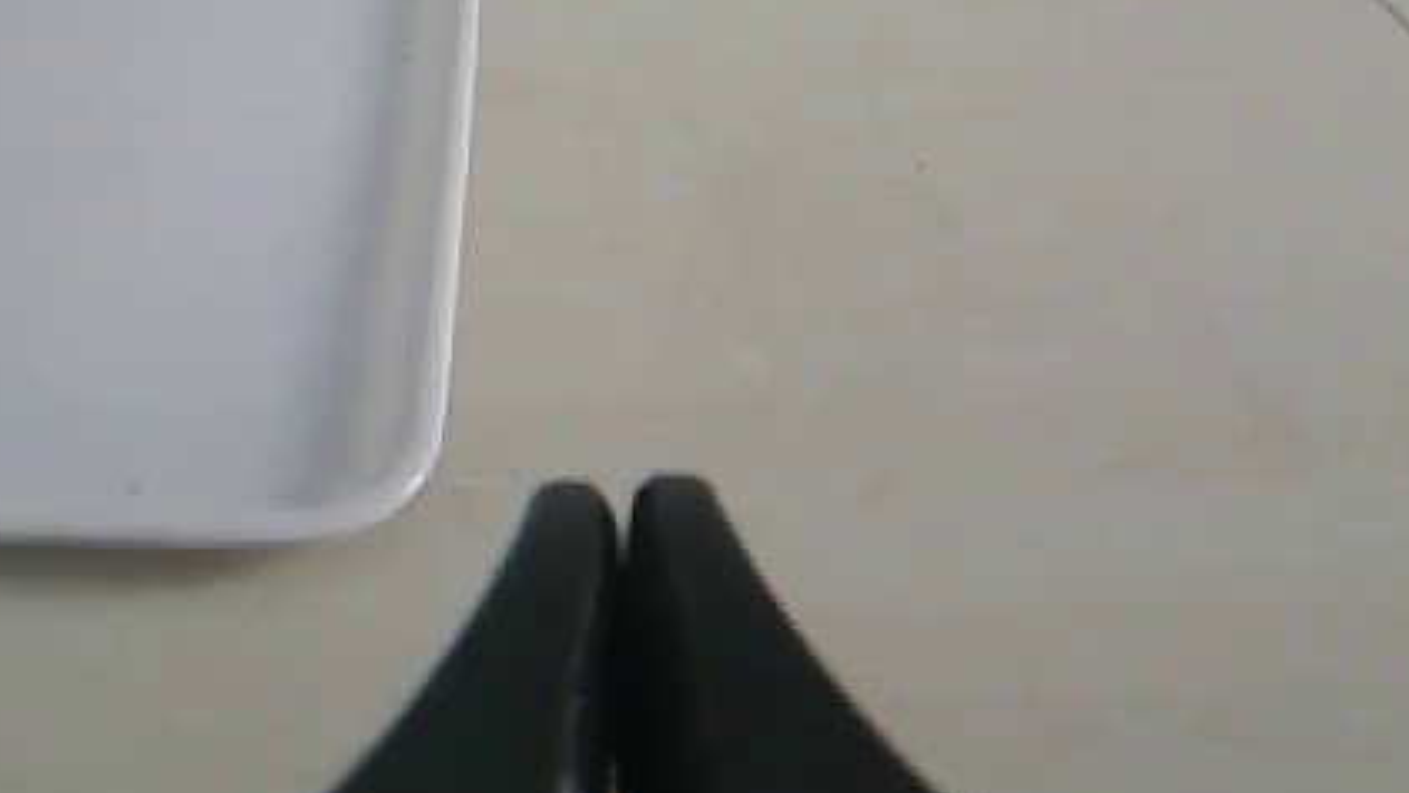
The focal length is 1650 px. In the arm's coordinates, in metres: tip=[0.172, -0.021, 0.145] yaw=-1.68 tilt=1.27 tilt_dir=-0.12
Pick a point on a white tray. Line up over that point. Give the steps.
White tray: at (41, 192)
Going straight down, the gripper lands: below the image
Error right in the image ≈ -0.136 m
Error up in the image ≈ 0.250 m
Image right, in the arm's axes = (cos(yaw), sin(yaw)) = (cos(-1.68), sin(-1.68)) = (-0.109, -0.994)
Image up, in the arm's axes = (-sin(yaw), cos(yaw)) = (0.994, -0.109)
Move = error right × image right + error up × image up = -0.136 × (-0.109, -0.994) + 0.250 × (0.994, -0.109) = (0.263, 0.108) m
Target = tip + move = (0.172, -0.021) + (0.263, 0.108) = (0.435, 0.087) m
Distance to move = √(0.263² + 0.108²) = 0.284 m
Lined up before moving (within 0.02 m)? 0.284 ≥ 0.02, so no
